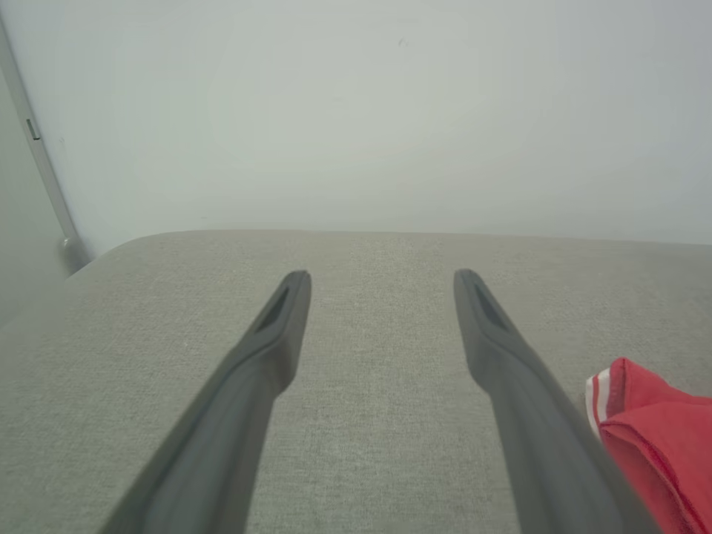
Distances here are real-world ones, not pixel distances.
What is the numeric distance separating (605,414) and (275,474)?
0.21m

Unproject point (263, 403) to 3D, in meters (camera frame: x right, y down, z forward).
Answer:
(-0.018, 0.028, 0.077)

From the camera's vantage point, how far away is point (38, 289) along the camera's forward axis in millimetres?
720

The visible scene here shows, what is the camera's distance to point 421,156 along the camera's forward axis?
0.66 meters

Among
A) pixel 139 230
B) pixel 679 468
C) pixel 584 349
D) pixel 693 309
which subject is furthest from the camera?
pixel 139 230

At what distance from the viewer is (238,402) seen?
70 mm

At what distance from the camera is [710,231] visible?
68.3 cm

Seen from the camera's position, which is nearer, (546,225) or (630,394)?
(630,394)

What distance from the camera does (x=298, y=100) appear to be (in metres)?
0.63

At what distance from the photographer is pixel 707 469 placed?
0.570ft

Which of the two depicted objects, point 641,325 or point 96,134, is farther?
point 96,134

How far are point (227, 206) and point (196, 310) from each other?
43.4cm

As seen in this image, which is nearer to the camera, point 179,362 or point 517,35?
point 179,362

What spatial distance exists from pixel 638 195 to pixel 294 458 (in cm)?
78.3

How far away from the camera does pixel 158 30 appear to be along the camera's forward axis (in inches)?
23.50

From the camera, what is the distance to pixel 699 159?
2.025 ft

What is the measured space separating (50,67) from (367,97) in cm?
54.0

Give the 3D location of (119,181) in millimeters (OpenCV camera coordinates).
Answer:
(-453, -165, 736)

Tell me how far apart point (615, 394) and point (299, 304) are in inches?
9.04

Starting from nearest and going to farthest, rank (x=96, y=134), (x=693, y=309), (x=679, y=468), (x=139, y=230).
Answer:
(x=679, y=468)
(x=693, y=309)
(x=96, y=134)
(x=139, y=230)

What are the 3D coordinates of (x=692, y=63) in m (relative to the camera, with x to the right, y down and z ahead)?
(0.582, -0.355, 0.543)

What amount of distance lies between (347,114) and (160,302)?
437mm

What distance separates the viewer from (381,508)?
0.20 meters
